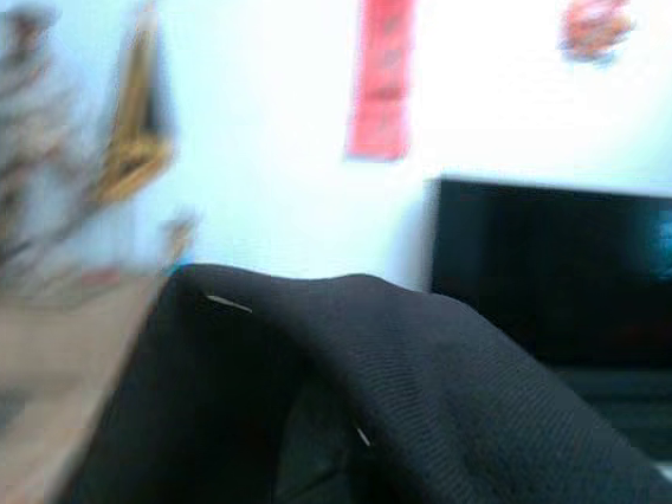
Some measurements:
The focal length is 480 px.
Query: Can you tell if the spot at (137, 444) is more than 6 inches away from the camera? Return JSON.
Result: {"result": false}
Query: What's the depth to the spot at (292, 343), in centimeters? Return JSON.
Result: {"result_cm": 8.0}
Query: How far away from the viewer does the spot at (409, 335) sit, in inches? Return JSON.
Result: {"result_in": 2.9}
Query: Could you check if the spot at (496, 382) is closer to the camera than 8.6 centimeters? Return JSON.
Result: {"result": true}
